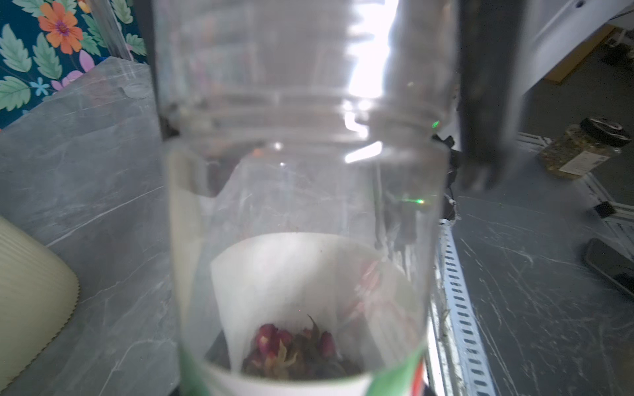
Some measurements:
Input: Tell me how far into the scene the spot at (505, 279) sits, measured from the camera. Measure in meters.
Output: Maybe 0.381 m.
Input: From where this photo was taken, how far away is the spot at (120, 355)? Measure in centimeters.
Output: 25.2 cm.
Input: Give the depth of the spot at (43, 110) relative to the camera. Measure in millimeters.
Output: Close to 456 mm.
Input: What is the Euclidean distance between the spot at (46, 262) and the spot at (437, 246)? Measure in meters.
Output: My estimate is 0.534 m.
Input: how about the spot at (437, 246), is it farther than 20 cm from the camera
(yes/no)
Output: Yes
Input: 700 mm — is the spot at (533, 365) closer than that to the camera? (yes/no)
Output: Yes
